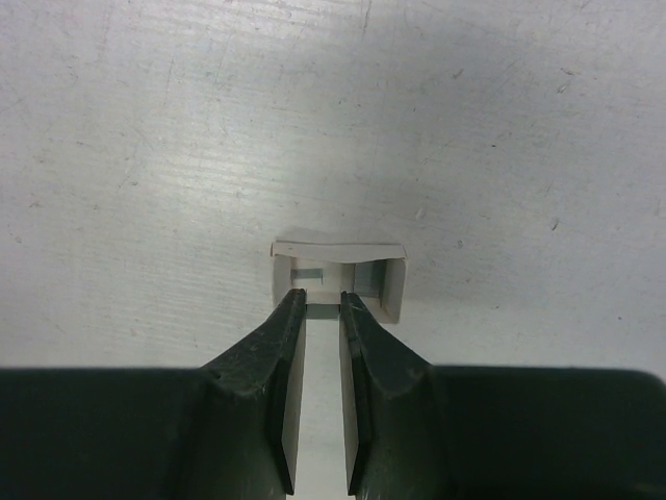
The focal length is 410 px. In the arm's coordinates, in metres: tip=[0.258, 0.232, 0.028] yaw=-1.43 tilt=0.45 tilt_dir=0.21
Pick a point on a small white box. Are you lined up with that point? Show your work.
Small white box: at (319, 263)
Where the gripper would land: (325, 272)
Error right in the image ≈ -0.002 m
Error up in the image ≈ 0.004 m
Image right, in the arm's axes = (cos(yaw), sin(yaw)) = (cos(-1.43), sin(-1.43)) = (0.140, -0.990)
Image up, in the arm's axes = (-sin(yaw), cos(yaw)) = (0.990, 0.140)
Move = error right × image right + error up × image up = -0.002 × (0.140, -0.990) + 0.004 × (0.990, 0.140) = (0.004, 0.003) m
Goal = tip + move = (0.258, 0.232) + (0.004, 0.003) = (0.262, 0.235) m
Distance to move = √(0.004² + 0.003²) = 0.005 m
Lined up (within 0.02 m)? 0.005 < 0.02, so yes
